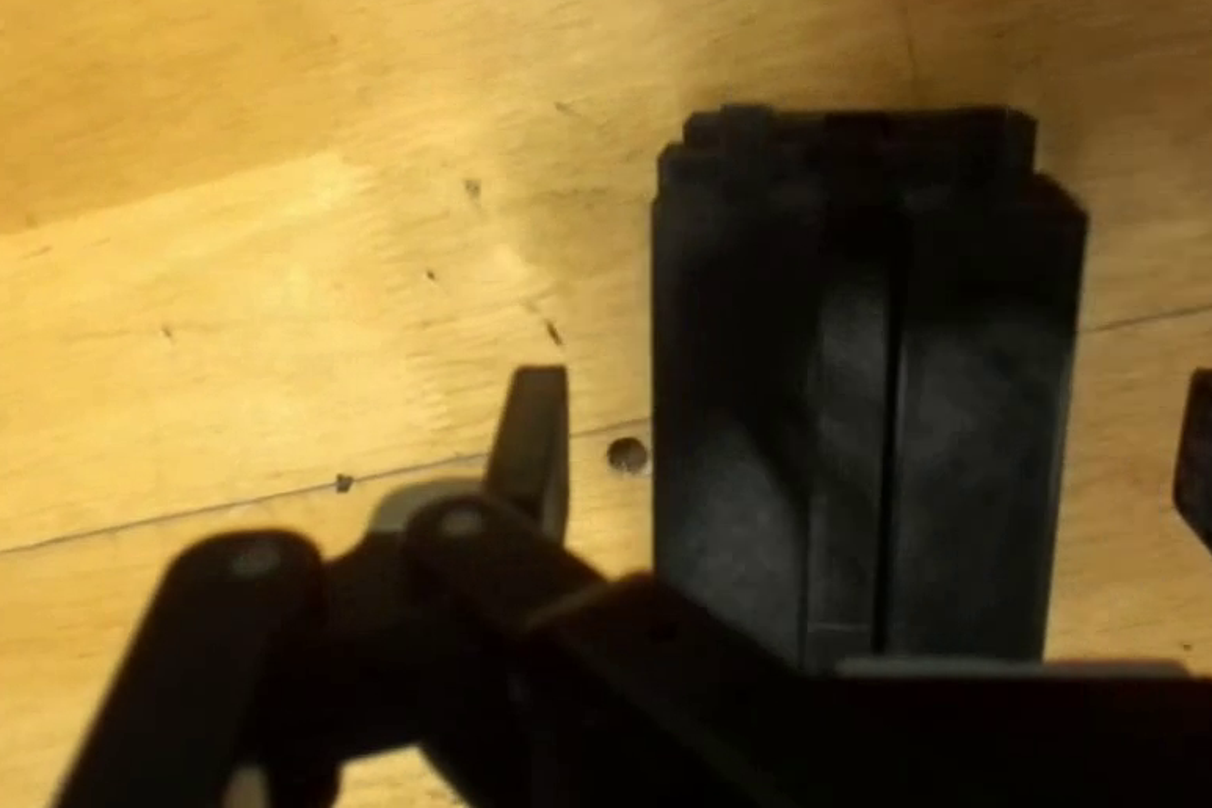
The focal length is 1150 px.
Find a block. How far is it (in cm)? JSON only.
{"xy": [743, 369], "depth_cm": 19.7}
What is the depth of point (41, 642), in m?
0.30
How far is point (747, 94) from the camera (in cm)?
23.8
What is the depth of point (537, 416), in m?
0.14
